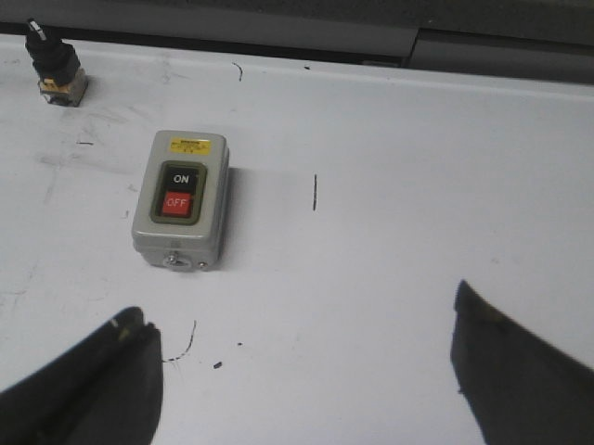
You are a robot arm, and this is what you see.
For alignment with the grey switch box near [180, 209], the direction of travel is left.
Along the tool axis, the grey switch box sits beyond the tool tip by 20 centimetres.
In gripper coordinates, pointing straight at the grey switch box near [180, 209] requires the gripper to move down.
